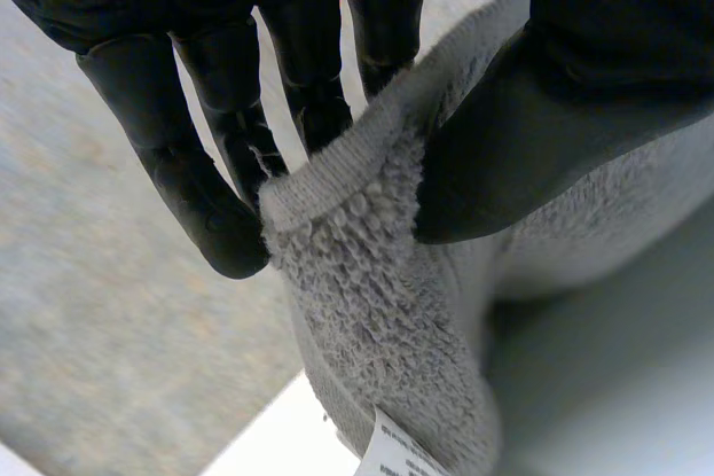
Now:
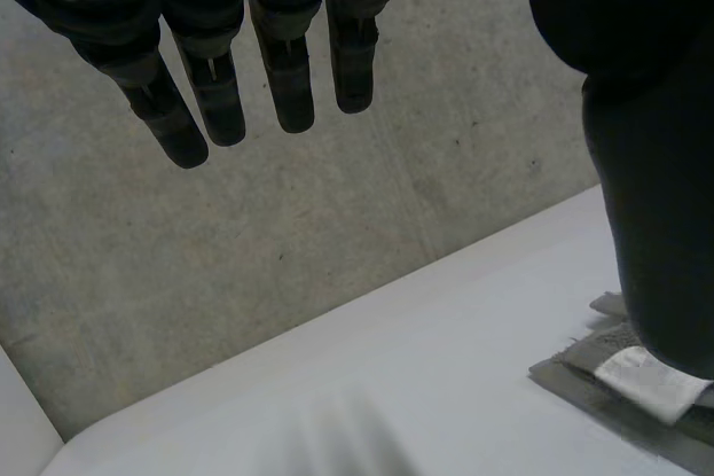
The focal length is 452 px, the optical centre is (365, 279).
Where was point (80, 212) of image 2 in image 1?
[79, 325]
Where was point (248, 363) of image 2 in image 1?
[284, 407]
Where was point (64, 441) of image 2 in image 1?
out of view
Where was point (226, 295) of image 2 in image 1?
[241, 352]
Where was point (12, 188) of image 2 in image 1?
[6, 326]
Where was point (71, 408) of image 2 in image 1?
out of view
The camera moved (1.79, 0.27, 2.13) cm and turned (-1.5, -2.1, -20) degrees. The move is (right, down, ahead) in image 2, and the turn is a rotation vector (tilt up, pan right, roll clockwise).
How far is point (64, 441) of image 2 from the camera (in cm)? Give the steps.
Match in image 1: out of view, so can't triangulate
Depth: about 58.8 cm
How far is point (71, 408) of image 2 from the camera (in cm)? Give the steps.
Match in image 1: out of view, so can't triangulate
Depth: about 58.7 cm
